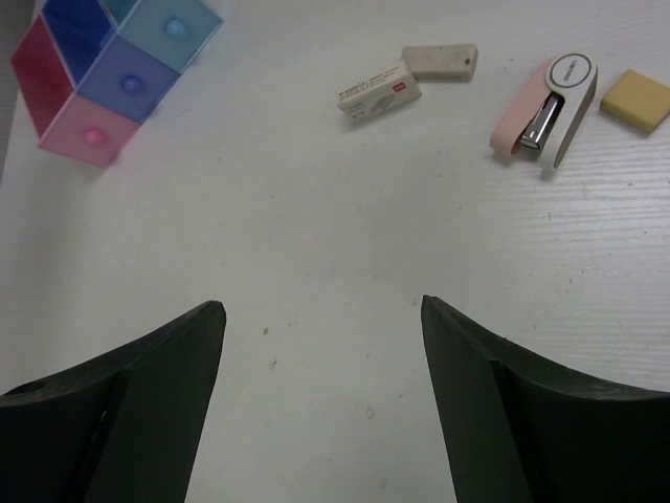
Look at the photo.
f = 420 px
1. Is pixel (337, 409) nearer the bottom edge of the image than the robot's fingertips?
Yes
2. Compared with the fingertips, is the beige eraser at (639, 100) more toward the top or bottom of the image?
Top
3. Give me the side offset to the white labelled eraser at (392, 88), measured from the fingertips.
Right 45 millimeters
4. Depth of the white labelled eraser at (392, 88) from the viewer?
291 millimeters
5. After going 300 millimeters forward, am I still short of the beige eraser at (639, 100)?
No
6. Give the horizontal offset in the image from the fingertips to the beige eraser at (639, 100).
Right 173 millimeters
